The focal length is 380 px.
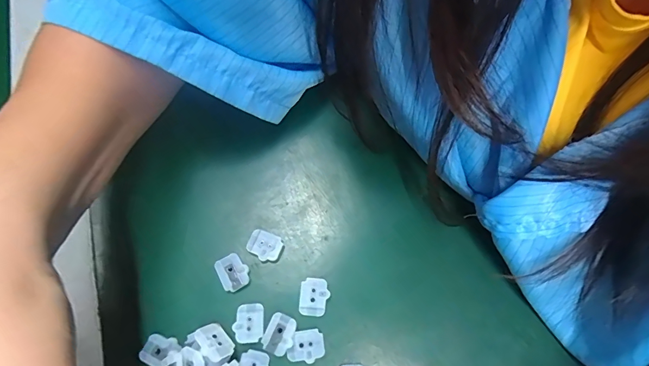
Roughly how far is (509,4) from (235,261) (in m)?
0.20

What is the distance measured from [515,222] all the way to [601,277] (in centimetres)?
4.8

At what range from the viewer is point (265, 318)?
22.1 cm

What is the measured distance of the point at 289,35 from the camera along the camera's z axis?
0.765ft

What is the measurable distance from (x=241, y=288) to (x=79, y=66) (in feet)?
0.47

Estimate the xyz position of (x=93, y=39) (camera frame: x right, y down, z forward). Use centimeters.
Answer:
(-11.5, -7.1, 19.3)

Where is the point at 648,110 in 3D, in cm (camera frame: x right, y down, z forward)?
(13.7, -3.1, 15.6)

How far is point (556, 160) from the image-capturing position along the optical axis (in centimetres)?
16.6

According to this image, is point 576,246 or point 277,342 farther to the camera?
point 277,342

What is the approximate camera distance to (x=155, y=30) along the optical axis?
203mm

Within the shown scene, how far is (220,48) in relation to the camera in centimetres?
22.1

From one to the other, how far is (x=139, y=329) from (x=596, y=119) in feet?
0.96

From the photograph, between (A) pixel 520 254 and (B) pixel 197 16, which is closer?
(A) pixel 520 254

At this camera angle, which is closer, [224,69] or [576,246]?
[576,246]

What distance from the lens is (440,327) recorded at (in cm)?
21.9

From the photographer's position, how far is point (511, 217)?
184 millimetres

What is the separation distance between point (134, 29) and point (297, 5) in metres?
0.09

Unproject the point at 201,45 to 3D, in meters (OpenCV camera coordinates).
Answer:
(-0.069, -0.076, 0.216)

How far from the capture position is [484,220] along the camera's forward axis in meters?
0.20

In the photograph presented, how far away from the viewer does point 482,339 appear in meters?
0.21

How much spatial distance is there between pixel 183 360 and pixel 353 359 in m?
0.09
